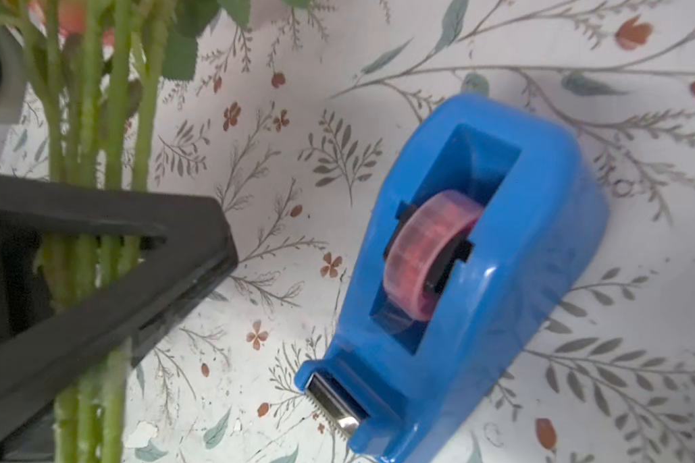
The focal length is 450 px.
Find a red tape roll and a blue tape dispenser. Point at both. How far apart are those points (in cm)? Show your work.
Red tape roll: pixel (448, 215), depth ≈ 13.2 cm
Blue tape dispenser: pixel (489, 218), depth ≈ 13.0 cm
Gap in the image plane ≈ 1.1 cm
Depth gap = 13.2 - 13.0 = 0.2 cm
Straight-line distance = √(gap in the image plane² + depth gap²) = √(1.1² + 0.2²) = 1.1 cm
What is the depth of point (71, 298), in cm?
11.8
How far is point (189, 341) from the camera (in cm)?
27.3
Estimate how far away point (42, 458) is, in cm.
13.4
